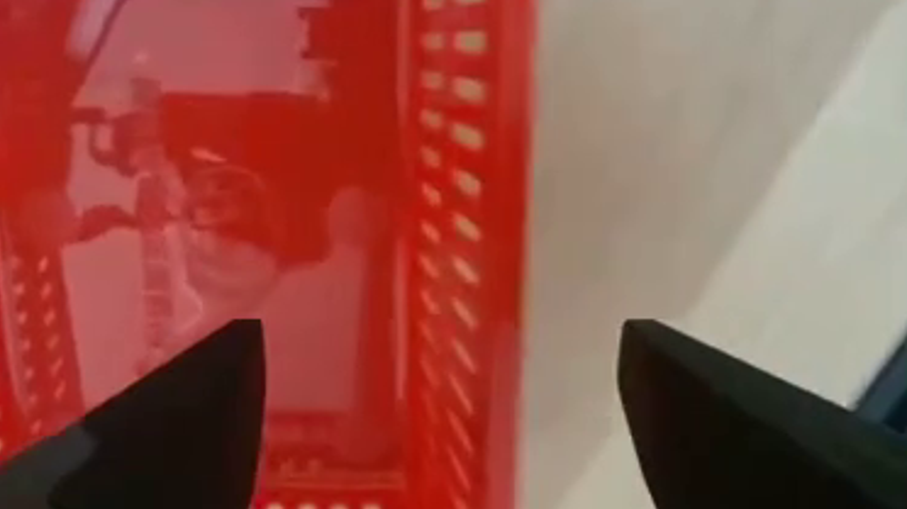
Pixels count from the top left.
### Is the target, the red basket seen at (96, 20), left or right of where the fingers are?
left

### Suppose you drive the end effector forward by 20 millimetres. Would you still come up short of the red basket seen at (96, 20)? Return a boolean.
true

